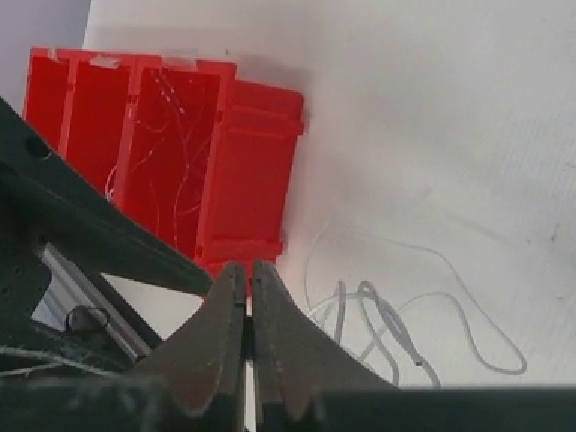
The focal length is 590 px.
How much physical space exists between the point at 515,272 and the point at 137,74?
30.3 cm

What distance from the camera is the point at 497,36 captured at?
0.320 meters

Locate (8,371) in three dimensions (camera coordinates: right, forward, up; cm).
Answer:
(-9.6, 19.5, -5.3)

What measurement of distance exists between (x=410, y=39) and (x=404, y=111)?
0.145 ft

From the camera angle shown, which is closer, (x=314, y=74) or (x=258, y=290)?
(x=258, y=290)

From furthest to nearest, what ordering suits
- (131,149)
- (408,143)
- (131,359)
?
(131,359) → (131,149) → (408,143)

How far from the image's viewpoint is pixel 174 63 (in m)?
0.405

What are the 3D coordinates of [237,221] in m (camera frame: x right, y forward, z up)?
(-0.035, 0.399, -0.003)

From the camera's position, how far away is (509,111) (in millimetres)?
315

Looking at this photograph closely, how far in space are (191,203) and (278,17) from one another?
168 mm

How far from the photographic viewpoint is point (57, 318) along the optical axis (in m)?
0.715

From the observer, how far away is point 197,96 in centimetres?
47.4

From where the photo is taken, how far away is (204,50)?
0.516 m

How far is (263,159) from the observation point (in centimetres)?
40.4

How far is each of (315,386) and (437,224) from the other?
0.935 feet

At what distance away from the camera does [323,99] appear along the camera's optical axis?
16.17 inches

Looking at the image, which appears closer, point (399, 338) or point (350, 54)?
point (399, 338)

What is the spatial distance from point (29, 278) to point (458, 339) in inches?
9.02

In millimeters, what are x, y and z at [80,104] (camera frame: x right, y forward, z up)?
(-194, 533, 104)

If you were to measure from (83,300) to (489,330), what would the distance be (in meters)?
0.494

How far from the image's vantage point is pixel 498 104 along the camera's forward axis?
0.320 meters

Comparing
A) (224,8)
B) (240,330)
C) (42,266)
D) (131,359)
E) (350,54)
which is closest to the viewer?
(240,330)

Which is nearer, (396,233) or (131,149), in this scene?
(396,233)
